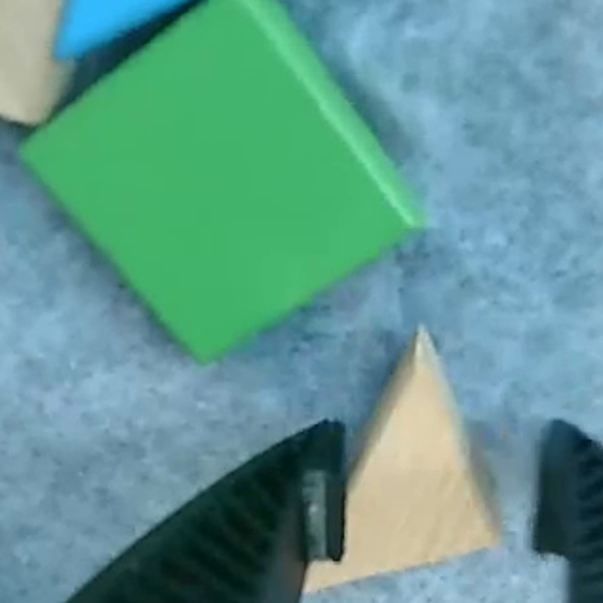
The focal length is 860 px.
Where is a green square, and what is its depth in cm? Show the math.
Pixel: (219, 168)
Edges: (134, 57), (308, 300)
Apparent span = √((308 - 134)² + (300 - 57)²) = 299 px
True span ≈ 3.5 cm
Depth = focal length · true span / apparent span = 860 · 3.5 / 299 = 10.1 cm
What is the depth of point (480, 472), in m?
0.13
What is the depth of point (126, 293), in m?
0.12
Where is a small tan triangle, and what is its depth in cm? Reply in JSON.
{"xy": [423, 506], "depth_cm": 12.2}
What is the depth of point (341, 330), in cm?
12.1
